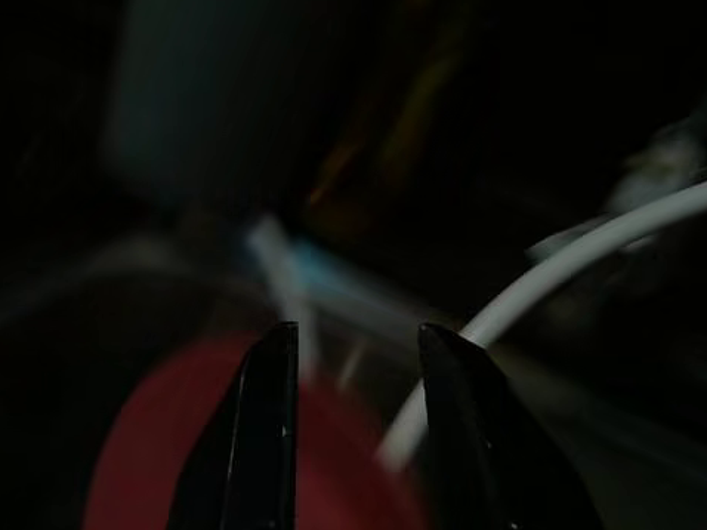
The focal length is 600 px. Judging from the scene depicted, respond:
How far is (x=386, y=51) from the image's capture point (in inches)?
12.29

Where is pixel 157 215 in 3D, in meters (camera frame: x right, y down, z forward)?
(-0.105, -0.026, 0.313)

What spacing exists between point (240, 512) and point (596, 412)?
12.03 inches

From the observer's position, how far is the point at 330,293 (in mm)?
332

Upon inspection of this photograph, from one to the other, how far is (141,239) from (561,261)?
20.4 centimetres

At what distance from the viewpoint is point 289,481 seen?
0.074m

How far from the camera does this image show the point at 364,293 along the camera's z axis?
336mm

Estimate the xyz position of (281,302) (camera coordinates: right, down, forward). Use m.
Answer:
(-0.039, 0.020, 0.316)

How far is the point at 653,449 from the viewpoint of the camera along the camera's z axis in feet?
1.081

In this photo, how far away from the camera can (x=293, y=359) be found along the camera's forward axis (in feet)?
0.307

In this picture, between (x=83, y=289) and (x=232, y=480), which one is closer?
(x=232, y=480)

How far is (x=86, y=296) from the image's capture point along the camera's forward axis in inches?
10.74

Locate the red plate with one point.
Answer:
(133, 496)

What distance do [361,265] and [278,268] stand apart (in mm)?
52

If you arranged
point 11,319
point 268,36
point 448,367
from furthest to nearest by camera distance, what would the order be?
point 268,36 → point 11,319 → point 448,367

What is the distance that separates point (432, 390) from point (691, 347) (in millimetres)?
319

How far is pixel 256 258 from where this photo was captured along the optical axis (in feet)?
1.051

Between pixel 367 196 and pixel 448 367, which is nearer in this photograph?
pixel 448 367
